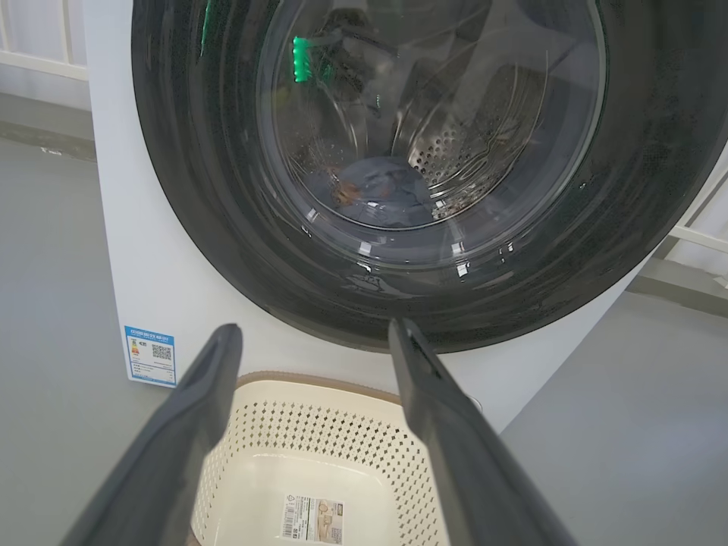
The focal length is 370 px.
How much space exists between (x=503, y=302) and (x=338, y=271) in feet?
0.550

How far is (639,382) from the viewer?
2.892ft

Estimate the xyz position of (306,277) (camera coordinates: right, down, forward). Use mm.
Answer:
(-59, 5, 375)

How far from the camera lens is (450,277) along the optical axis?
0.390m

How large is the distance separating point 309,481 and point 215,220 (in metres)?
0.376

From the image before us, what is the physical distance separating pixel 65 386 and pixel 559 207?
66.6cm

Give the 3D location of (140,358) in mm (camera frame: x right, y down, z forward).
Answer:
(-310, 120, 486)

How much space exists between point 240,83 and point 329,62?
0.080 m

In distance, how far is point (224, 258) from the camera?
0.354m

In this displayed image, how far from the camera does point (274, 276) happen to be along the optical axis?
0.370 meters

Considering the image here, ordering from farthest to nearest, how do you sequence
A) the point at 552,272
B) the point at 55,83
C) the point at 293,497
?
the point at 55,83 > the point at 293,497 > the point at 552,272

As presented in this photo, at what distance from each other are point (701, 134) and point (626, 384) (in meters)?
0.744

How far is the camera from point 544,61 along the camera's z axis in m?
0.307

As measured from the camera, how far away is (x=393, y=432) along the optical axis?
50.0 cm

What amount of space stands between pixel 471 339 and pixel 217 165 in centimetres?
31.2

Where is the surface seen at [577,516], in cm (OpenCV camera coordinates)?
(31.4, 35.9, 57.5)

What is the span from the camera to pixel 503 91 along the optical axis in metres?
0.333

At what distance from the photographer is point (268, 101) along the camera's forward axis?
1.033 feet

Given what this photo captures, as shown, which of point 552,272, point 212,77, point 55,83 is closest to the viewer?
point 212,77

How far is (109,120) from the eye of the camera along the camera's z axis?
0.318 metres

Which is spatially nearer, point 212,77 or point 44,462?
point 212,77

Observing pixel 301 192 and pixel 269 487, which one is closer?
pixel 301 192

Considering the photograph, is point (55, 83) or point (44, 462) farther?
point (55, 83)
